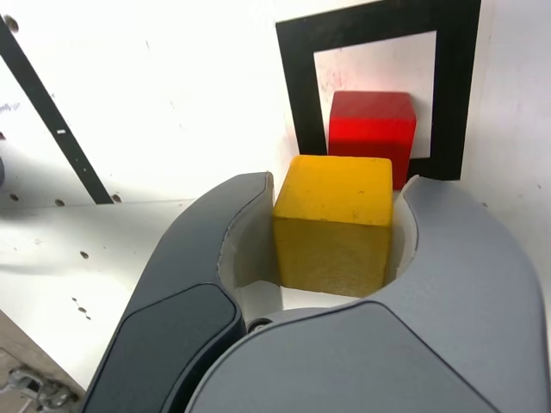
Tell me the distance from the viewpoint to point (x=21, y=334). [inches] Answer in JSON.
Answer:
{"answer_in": 96.3}
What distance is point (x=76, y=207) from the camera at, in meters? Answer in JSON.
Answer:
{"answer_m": 0.303}
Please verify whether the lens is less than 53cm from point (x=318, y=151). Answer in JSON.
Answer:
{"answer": true}
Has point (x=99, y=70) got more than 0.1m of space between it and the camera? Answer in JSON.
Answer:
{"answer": true}
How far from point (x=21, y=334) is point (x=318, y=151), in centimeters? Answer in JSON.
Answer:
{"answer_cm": 307.2}
